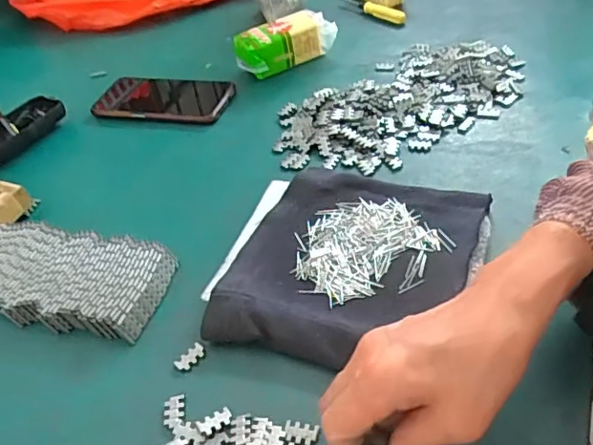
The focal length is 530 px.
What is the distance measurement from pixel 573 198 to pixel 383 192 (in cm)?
18.1

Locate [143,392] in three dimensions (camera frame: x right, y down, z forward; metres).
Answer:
(-0.105, 0.118, 0.384)

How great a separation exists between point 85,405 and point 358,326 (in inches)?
7.75

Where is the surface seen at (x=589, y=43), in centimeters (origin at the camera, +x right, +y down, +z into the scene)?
(33.0, -20.2, 57.1)

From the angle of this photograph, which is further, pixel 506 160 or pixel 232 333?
pixel 506 160

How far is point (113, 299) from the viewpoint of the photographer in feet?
1.374

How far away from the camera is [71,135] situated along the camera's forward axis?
0.628 m

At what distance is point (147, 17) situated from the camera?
30.93 inches

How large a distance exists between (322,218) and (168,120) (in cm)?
25.8

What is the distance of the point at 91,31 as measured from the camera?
0.812m

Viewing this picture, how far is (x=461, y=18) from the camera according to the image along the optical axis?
25.89 inches

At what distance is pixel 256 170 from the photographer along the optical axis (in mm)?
532

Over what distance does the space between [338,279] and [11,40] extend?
68.0 centimetres

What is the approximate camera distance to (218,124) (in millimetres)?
592

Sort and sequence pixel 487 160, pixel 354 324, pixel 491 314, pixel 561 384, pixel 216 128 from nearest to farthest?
pixel 491 314 < pixel 561 384 < pixel 354 324 < pixel 487 160 < pixel 216 128

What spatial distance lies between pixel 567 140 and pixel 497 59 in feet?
0.488

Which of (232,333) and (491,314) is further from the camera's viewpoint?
(232,333)

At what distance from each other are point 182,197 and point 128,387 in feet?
0.732

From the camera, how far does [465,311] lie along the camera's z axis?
280 mm

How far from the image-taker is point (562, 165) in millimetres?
457

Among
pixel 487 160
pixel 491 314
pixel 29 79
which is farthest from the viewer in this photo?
pixel 29 79

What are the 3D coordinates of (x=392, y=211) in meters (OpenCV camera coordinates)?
(0.080, -0.009, 0.438)

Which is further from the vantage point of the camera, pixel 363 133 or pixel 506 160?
pixel 363 133
